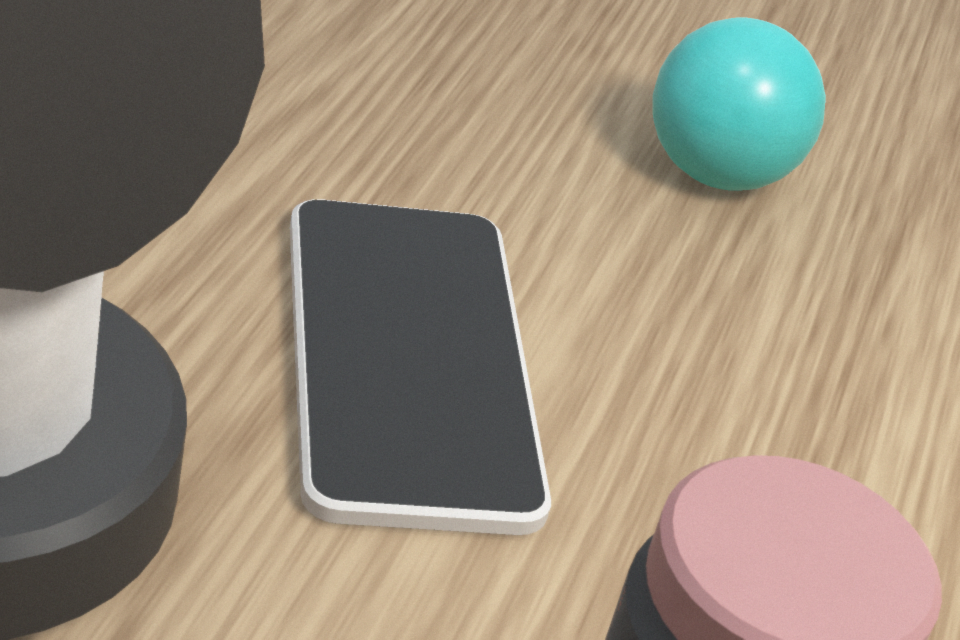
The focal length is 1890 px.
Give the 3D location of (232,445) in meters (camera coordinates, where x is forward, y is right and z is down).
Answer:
(0.525, -0.069, 0.035)

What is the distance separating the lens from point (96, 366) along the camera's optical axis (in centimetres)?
48.7

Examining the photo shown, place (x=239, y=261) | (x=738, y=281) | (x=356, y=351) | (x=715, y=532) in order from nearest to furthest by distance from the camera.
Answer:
(x=715, y=532) < (x=356, y=351) < (x=239, y=261) < (x=738, y=281)

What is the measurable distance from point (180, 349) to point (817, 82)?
0.798ft

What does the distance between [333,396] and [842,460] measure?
6.14 inches

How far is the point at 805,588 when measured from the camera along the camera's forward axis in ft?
1.163

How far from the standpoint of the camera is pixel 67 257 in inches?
15.76

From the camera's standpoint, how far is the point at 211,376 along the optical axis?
54.6cm

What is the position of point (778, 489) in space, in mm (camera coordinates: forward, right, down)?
(375, 59, 34)

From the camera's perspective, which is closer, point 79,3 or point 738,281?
point 79,3

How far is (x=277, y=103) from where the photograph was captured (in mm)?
666

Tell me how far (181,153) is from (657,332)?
0.769 ft

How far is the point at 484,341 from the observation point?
1.868 ft

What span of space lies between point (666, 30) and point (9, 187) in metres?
0.432

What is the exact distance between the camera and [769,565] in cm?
35.7

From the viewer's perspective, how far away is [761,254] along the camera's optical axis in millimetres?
650

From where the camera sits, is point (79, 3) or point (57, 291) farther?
point (57, 291)

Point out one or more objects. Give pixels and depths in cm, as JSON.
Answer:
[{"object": "phone", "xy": [411, 372], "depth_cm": 55.1}]
